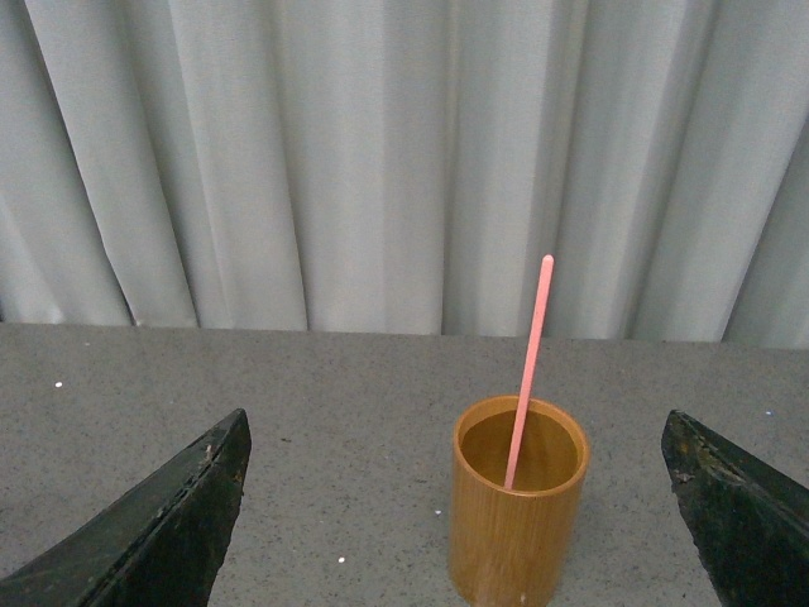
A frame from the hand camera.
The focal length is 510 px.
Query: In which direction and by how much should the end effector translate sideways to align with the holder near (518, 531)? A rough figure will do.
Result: right by 56 mm
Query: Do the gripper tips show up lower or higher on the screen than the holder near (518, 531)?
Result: higher
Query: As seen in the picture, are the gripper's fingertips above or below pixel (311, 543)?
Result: above
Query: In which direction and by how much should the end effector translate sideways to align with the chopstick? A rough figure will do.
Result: right by 68 mm
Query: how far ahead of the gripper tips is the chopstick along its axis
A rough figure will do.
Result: 174 mm
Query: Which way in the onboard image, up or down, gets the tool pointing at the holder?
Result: down
